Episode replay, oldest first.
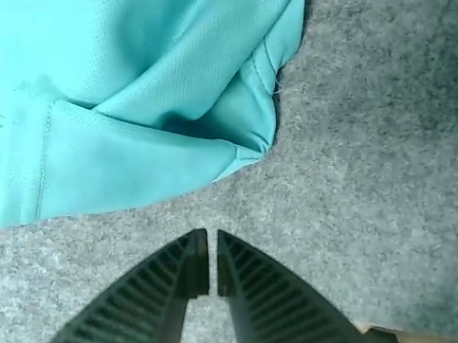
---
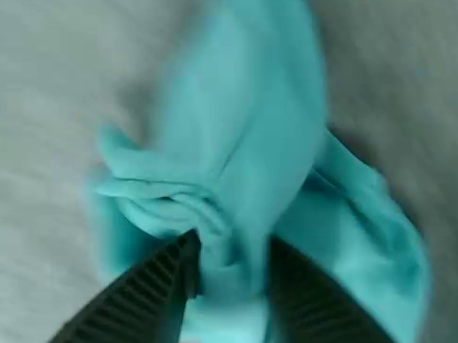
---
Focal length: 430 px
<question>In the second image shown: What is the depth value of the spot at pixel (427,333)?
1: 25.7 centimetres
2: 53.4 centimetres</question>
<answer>1: 25.7 centimetres</answer>
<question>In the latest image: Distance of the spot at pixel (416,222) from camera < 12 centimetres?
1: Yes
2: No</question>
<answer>2: No</answer>
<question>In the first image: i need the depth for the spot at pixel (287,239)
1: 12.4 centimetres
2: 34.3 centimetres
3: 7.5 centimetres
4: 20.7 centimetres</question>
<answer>4: 20.7 centimetres</answer>
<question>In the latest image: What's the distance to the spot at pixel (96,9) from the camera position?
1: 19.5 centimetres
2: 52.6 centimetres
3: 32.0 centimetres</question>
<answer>1: 19.5 centimetres</answer>
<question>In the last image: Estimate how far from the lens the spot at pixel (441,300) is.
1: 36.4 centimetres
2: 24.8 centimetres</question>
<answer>2: 24.8 centimetres</answer>
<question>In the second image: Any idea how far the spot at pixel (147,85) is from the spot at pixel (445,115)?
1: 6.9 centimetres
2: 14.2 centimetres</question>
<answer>2: 14.2 centimetres</answer>
